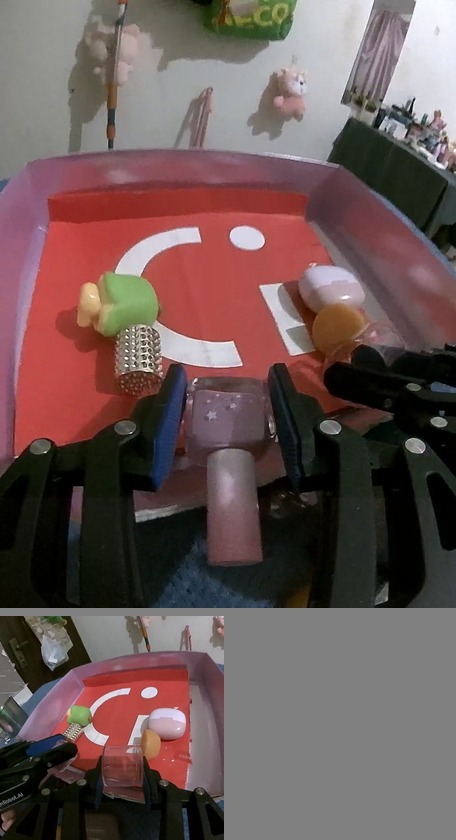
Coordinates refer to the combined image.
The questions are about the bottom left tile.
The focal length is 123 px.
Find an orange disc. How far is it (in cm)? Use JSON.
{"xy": [150, 743], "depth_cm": 12.5}
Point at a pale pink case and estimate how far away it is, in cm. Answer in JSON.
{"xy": [167, 726], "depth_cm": 14.0}
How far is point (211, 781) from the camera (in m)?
0.10
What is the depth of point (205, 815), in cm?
4.3
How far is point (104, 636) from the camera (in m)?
0.97
